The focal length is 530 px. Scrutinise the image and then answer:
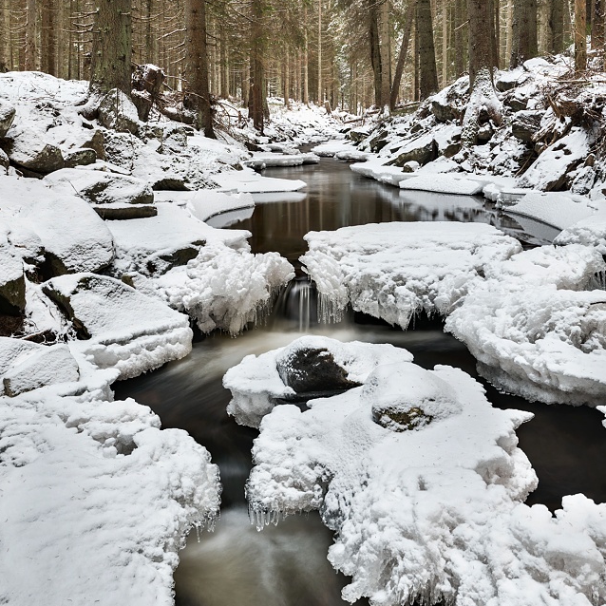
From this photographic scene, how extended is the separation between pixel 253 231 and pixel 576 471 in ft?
24.2

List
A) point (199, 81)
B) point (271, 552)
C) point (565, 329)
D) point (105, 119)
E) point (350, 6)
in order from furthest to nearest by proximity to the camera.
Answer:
point (350, 6) → point (199, 81) → point (105, 119) → point (565, 329) → point (271, 552)

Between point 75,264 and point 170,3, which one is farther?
point 170,3

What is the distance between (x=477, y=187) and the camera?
12.9m

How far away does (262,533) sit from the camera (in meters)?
3.15

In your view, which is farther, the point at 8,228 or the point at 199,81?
the point at 199,81

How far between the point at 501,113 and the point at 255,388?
1303 cm

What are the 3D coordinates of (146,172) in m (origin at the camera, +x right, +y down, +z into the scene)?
(-3.12, -2.61, 10.73)

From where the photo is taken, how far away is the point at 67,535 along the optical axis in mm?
2691

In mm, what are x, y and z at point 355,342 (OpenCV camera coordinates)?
(491, 367, 4862)

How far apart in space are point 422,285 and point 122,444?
149 inches

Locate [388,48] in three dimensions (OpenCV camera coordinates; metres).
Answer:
(4.89, -14.55, 30.40)

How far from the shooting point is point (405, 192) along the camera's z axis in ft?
46.8

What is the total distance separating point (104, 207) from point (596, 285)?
6462mm

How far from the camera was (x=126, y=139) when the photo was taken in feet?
35.7

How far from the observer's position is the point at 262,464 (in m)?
3.43

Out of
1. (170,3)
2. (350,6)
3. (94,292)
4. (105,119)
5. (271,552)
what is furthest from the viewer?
(350,6)

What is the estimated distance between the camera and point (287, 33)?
22513mm

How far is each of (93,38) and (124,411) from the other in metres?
10.2

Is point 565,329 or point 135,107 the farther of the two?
point 135,107

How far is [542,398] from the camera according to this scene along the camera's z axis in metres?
4.32

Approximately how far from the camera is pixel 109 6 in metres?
10.8

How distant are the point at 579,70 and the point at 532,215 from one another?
3617mm
